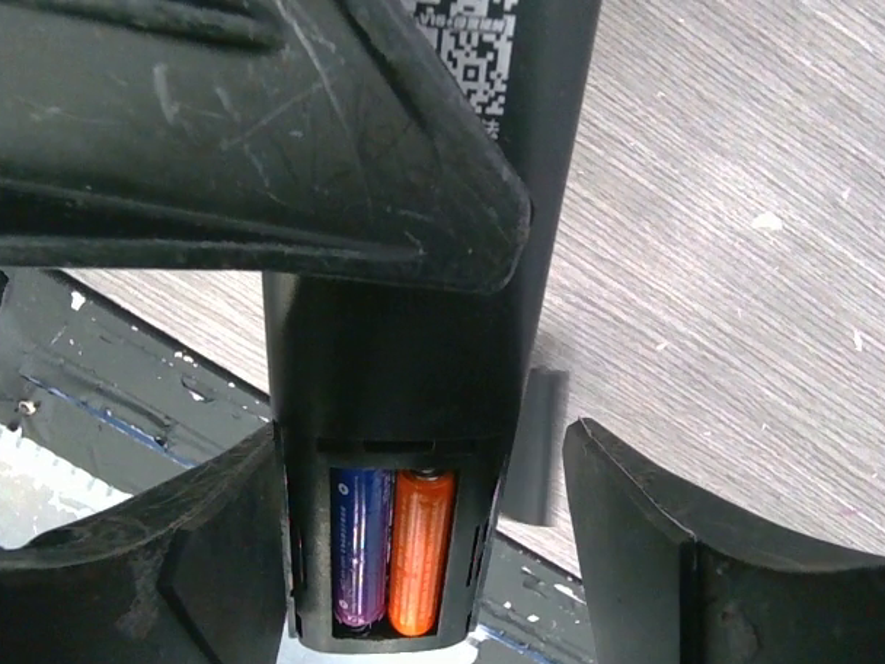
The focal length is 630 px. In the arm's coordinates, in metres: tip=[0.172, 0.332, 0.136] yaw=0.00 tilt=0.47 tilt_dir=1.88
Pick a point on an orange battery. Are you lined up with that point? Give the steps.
Orange battery: pixel (419, 552)
Going straight down, the gripper lands at: (437, 422)
Error right in the image: about 0.005 m (measured parallel to the ground, though from here the point appears left of the landing spot)
Error up in the image: about 0.002 m
Image right, in the arm's axes = (cos(yaw), sin(yaw)) = (cos(0.00), sin(0.00)) = (1.000, 0.000)
Image up, in the arm's axes = (-sin(yaw), cos(yaw)) = (0.000, 1.000)
Move = error right * image right + error up * image up = 0.005 * (1.000, 0.000) + 0.002 * (0.000, 1.000) = (0.005, 0.002) m
New position = tip + move = (0.172, 0.332) + (0.005, 0.002) = (0.177, 0.334) m
Distance to move = sqrt(0.005^2 + 0.002^2) = 0.005 m
Lined up (within 0.02 m)? 0.005 < 0.02, so yes
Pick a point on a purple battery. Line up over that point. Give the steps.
Purple battery: pixel (358, 545)
Going straight down, the gripper lands at: (437, 422)
Error right in the image: about -0.005 m
Error up in the image: about 0.004 m
Image right, in the arm's axes = (cos(yaw), sin(yaw)) = (cos(0.00), sin(0.00)) = (1.000, 0.000)
Image up, in the arm's axes = (-sin(yaw), cos(yaw)) = (0.000, 1.000)
Move = error right * image right + error up * image up = -0.005 * (1.000, 0.000) + 0.004 * (0.000, 1.000) = (-0.005, 0.004) m
New position = tip + move = (0.172, 0.332) + (-0.005, 0.004) = (0.167, 0.336) m
Distance to move = sqrt((-0.005)^2 + 0.004^2) = 0.006 m
Lined up already (within 0.02 m)? 0.006 < 0.02, so yes
